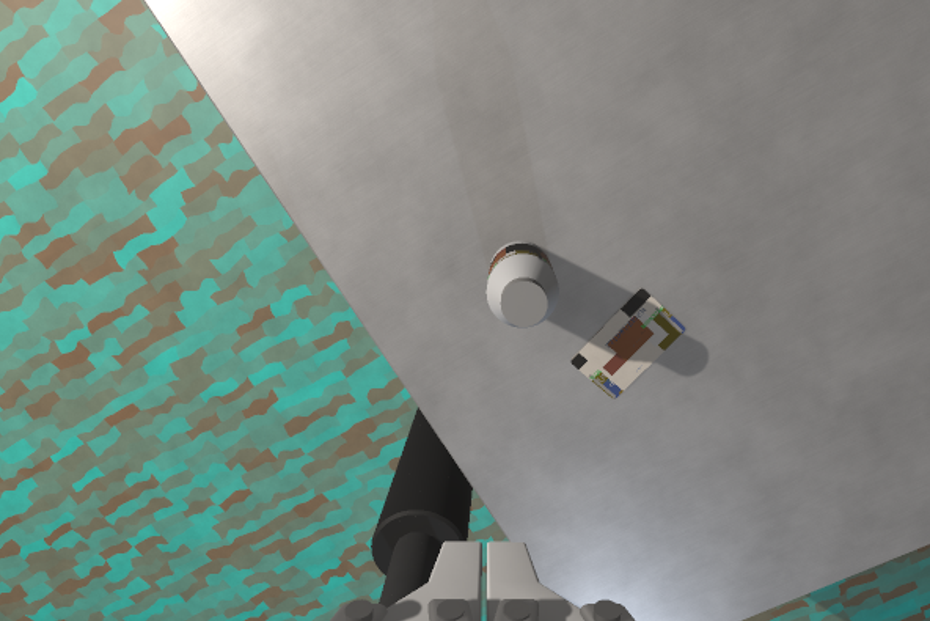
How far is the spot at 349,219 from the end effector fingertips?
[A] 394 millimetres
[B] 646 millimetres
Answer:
[A] 394 millimetres
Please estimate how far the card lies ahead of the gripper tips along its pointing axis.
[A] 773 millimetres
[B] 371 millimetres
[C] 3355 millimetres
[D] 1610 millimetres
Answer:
[B] 371 millimetres
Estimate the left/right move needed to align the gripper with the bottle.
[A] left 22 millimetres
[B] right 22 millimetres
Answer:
[B] right 22 millimetres
